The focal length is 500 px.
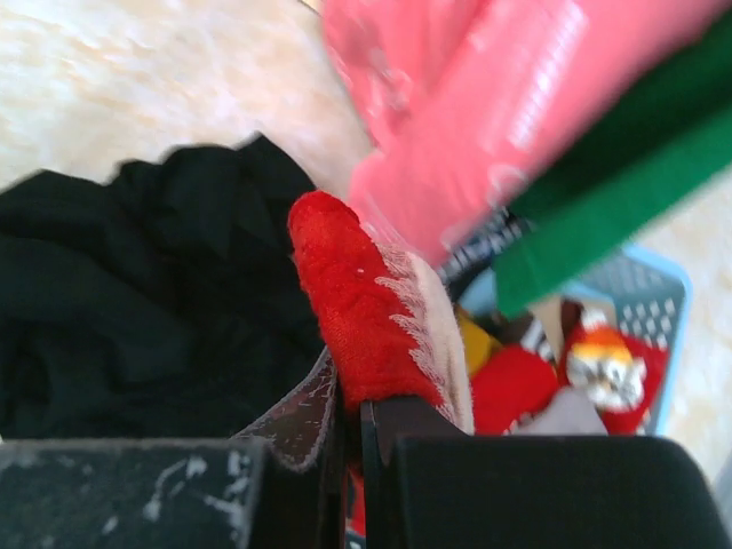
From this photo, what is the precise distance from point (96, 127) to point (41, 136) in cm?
4.3

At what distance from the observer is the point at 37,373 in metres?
0.306

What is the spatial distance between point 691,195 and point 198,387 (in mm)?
314

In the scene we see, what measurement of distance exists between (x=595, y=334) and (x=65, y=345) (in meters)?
0.380

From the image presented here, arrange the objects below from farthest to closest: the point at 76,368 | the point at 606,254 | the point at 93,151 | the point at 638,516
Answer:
1. the point at 93,151
2. the point at 76,368
3. the point at 606,254
4. the point at 638,516

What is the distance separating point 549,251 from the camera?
7.23 inches

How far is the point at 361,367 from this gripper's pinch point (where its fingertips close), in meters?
0.044

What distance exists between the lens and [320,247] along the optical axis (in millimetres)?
127

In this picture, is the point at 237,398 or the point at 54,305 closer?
the point at 54,305

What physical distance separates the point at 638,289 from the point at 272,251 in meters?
0.307

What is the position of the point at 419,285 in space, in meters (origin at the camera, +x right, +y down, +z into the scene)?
(0.014, 0.003, 0.132)

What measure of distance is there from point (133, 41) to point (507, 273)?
1.331ft

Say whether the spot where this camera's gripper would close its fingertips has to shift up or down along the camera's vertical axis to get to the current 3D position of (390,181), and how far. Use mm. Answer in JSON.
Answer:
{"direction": "up", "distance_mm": 63}

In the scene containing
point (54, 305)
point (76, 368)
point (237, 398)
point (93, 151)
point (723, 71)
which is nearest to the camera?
point (723, 71)

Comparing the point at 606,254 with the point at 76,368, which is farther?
the point at 76,368

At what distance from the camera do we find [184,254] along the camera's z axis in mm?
354

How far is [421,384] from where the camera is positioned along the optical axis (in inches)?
4.00

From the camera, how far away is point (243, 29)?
453mm

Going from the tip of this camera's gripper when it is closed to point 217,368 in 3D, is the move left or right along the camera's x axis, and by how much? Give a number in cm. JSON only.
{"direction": "left", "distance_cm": 10.2}

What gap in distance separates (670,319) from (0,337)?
0.459m

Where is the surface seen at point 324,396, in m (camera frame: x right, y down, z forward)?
(-0.008, 0.024, 0.096)

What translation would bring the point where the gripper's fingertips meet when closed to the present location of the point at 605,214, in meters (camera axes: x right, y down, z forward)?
(0.081, -0.041, 0.014)

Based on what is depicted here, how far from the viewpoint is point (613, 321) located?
438mm

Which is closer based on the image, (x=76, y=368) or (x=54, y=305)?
(x=54, y=305)

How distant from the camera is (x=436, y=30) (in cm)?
25.2

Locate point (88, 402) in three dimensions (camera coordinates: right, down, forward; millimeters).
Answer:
(-173, 80, 308)

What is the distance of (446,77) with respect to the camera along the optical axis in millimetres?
176
